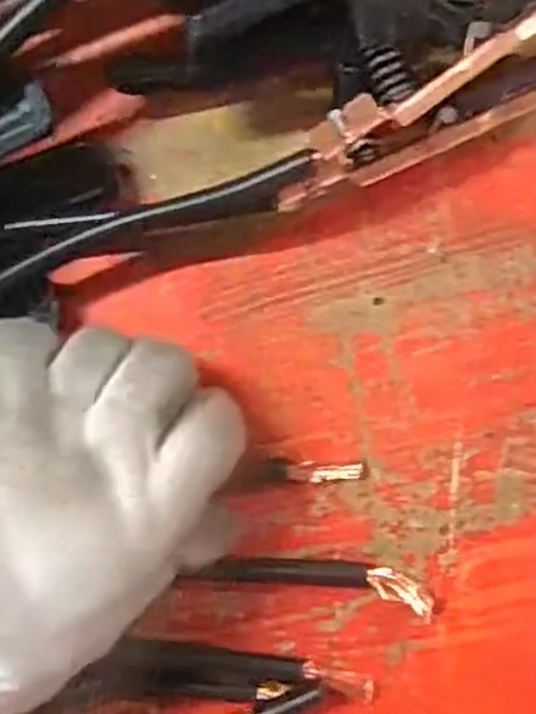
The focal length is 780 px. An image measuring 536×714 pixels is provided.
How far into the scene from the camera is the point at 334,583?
284 mm

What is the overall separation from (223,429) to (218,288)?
59mm

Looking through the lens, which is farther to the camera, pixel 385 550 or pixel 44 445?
pixel 385 550

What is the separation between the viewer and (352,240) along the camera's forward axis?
271 millimetres

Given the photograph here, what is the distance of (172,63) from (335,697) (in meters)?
0.236

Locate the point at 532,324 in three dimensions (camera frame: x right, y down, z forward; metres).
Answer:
(0.090, -0.011, 0.266)

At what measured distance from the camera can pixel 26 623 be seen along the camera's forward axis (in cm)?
20.9

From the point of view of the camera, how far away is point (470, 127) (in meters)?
0.247

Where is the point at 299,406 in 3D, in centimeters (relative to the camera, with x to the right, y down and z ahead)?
(1.1, 1.7, 27.9)

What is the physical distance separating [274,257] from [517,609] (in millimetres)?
148

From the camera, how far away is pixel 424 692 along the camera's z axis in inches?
11.05

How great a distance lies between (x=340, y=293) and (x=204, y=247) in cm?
5.2

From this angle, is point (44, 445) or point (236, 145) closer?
point (44, 445)

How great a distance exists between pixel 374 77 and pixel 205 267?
90 millimetres

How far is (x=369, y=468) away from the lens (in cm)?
27.7

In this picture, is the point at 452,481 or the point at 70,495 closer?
the point at 70,495

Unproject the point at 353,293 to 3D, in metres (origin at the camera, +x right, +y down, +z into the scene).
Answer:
(0.030, -0.023, 0.272)

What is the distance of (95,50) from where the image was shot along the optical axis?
27.2 centimetres

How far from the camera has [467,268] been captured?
0.267m

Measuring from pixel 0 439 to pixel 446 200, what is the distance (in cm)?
16.3

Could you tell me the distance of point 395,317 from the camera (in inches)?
10.68
